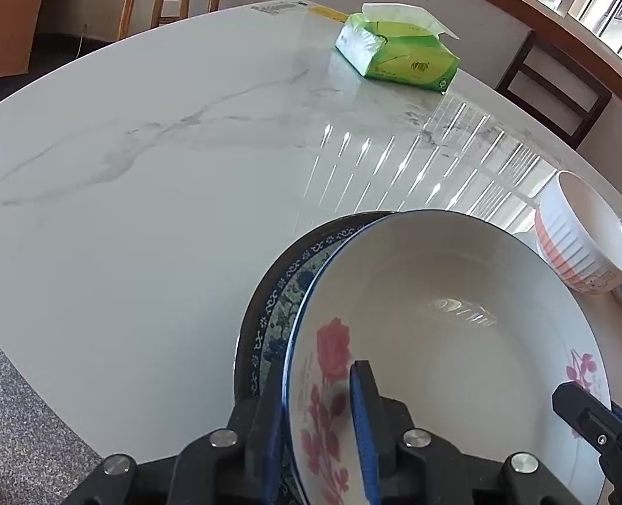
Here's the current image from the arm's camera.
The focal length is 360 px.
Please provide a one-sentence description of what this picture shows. A black gripper is positioned at a white dish with a floral print, which rests over a blue-patterned plate on a pale marbled table, with a patterned bowl and a green tissue packet nearby.
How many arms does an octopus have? Eight arms.
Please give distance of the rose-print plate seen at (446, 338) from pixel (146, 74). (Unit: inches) 13.3
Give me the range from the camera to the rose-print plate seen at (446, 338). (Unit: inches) 6.0
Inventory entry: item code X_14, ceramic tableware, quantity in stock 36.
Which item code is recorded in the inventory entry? X_14
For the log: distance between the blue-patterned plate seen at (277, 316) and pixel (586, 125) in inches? 48.9
